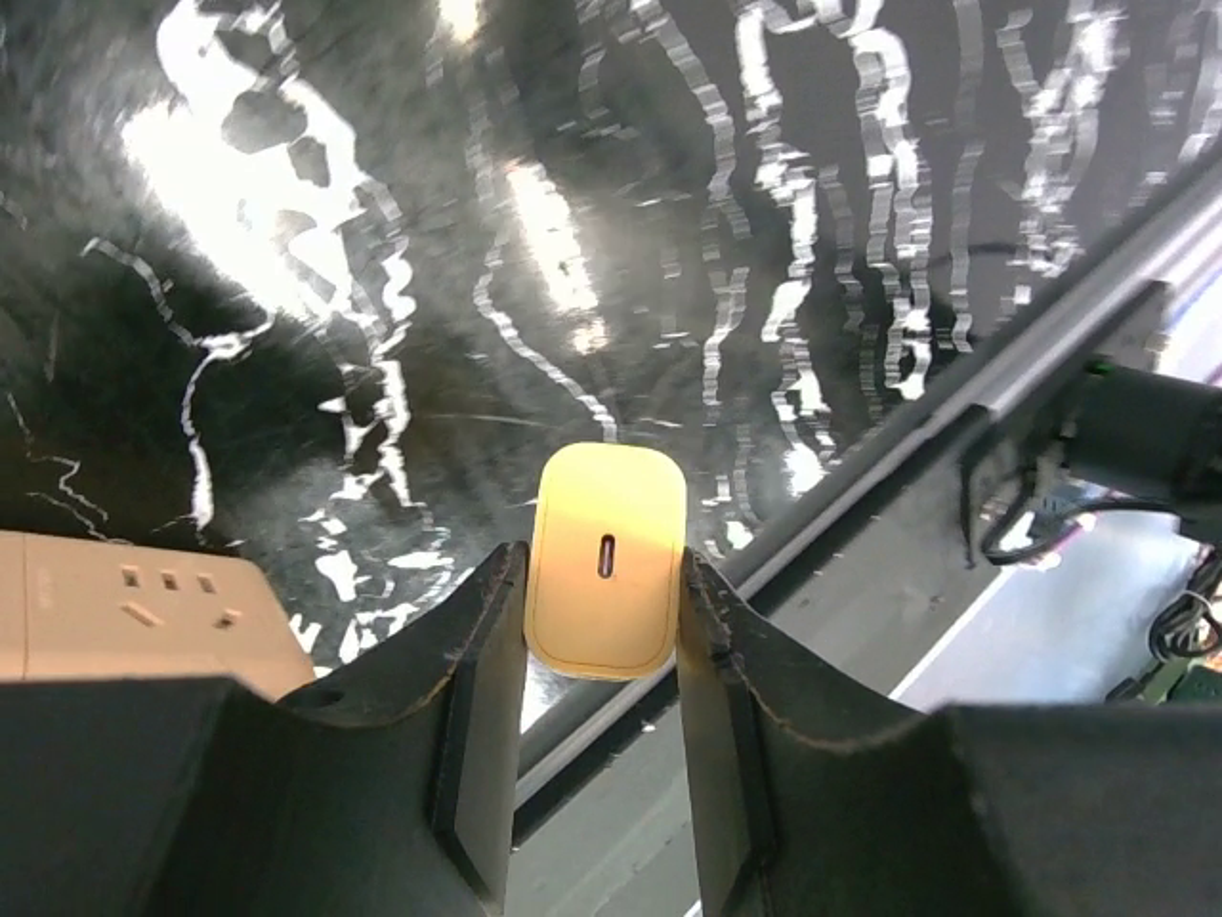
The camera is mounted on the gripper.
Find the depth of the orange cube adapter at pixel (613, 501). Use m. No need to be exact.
0.14m

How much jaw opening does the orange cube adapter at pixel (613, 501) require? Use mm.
27mm

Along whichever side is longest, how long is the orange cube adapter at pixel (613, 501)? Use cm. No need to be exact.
4cm

